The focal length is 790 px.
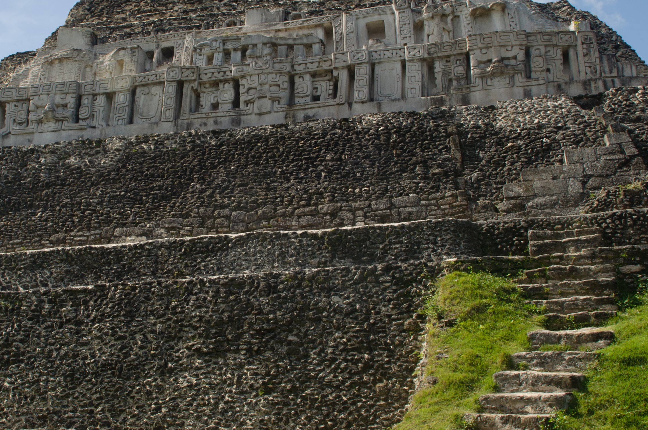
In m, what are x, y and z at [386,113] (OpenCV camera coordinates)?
(1.11, -1.85, 14.59)

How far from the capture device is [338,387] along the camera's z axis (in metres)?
8.93

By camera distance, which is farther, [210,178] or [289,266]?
[210,178]

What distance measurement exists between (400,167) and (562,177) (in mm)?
2506

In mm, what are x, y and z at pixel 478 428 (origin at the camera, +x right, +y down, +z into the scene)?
(1283, 1803, 6943)

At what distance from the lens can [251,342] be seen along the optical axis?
9555mm

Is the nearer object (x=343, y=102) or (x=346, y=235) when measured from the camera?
(x=346, y=235)

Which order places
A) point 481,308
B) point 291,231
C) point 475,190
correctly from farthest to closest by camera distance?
point 475,190, point 291,231, point 481,308

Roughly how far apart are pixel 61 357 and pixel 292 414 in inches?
135

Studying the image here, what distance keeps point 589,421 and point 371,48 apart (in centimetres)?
1034

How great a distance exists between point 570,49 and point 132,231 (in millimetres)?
8694

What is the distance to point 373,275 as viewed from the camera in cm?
966

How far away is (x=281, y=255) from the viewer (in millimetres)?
10354

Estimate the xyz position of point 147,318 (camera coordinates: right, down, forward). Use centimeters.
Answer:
(-231, 135, 1022)

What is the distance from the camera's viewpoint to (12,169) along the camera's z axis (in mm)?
15406

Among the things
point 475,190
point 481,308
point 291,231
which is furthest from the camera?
point 475,190

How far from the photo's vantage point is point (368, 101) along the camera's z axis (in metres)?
15.2

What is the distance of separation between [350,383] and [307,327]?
91 cm

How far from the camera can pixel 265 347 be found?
31.1ft

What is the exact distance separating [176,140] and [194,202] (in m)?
1.78

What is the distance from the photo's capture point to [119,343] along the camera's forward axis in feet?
33.2

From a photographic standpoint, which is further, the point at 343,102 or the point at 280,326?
the point at 343,102

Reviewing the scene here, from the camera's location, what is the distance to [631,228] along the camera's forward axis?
996 cm
